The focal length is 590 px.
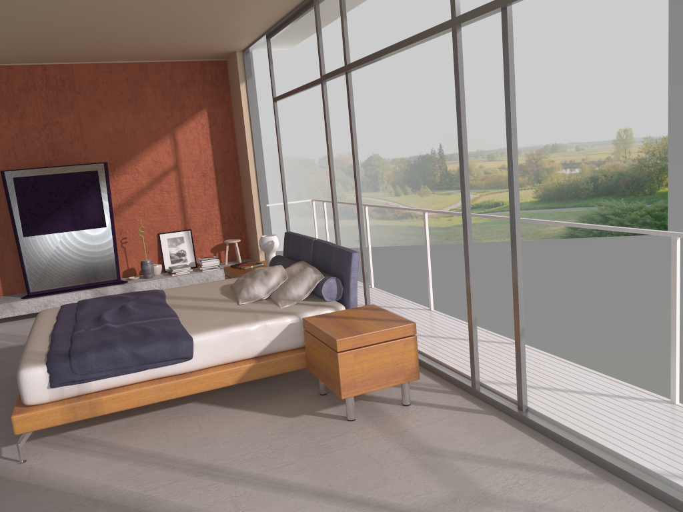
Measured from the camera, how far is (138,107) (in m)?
8.02

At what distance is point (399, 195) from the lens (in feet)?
81.2

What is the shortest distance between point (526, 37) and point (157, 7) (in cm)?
1986

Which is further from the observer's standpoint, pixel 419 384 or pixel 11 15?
pixel 11 15

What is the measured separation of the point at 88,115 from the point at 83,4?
9.46ft

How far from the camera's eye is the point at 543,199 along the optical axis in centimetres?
2318

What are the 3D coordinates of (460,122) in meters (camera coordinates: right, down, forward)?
(0.74, -0.83, 3.66)

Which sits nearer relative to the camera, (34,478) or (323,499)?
(323,499)

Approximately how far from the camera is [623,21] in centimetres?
2129

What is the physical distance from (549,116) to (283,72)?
36.1 feet

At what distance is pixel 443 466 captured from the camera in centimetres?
314

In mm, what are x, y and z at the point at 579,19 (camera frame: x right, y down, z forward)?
(8734, -8685, 21665)

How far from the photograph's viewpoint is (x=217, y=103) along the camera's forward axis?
842cm

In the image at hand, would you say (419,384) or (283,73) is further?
(283,73)

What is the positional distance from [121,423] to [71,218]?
4233mm

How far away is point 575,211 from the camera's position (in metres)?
22.9

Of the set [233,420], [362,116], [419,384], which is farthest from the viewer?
[362,116]

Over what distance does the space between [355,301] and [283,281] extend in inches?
26.1

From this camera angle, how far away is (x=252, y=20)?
6.26m

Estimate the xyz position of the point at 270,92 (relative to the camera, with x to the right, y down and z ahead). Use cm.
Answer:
(-306, -706, 2549)

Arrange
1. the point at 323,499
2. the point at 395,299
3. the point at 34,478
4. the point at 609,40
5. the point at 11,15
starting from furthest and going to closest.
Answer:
the point at 609,40 > the point at 395,299 > the point at 11,15 > the point at 34,478 > the point at 323,499

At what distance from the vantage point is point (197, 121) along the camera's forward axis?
835cm

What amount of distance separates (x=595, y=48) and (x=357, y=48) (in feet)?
29.7
